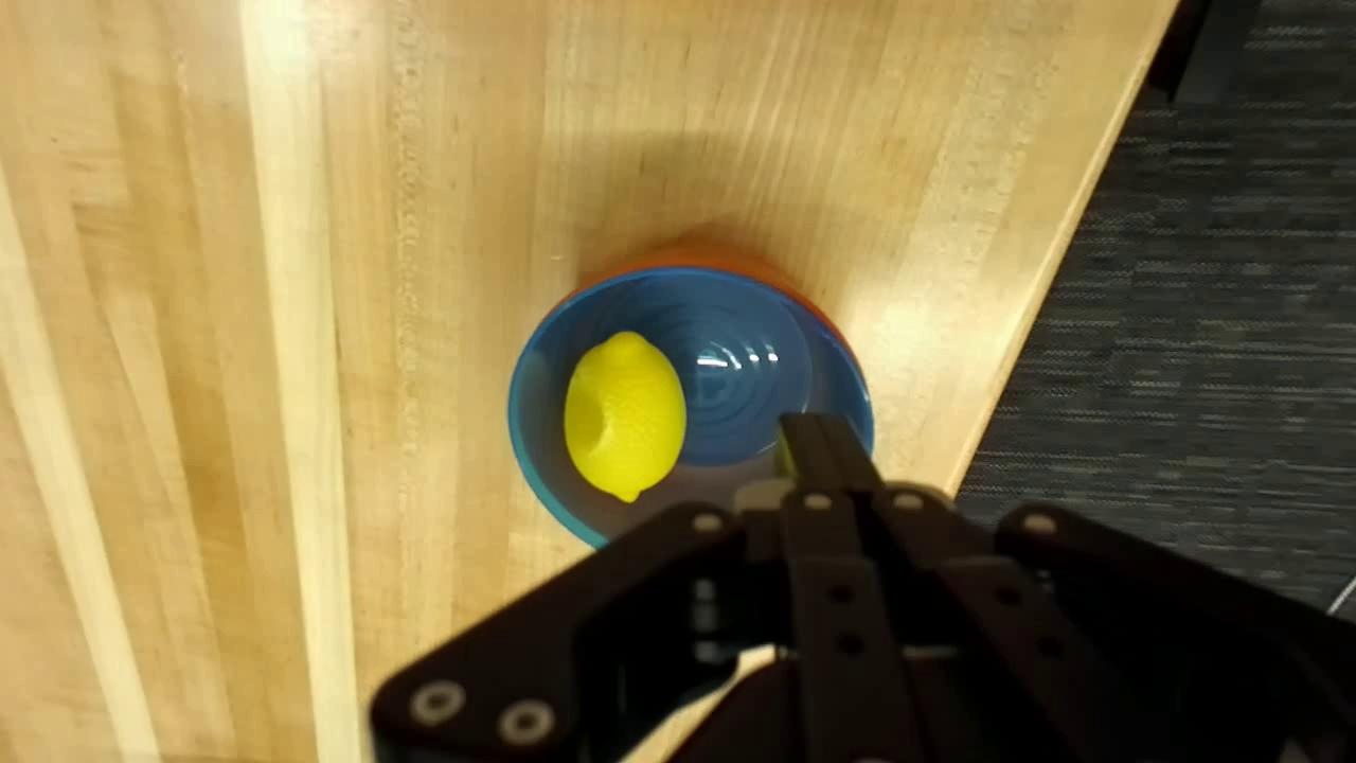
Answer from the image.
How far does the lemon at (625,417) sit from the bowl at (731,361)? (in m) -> 0.051
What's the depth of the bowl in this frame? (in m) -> 0.289
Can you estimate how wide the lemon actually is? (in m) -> 0.047
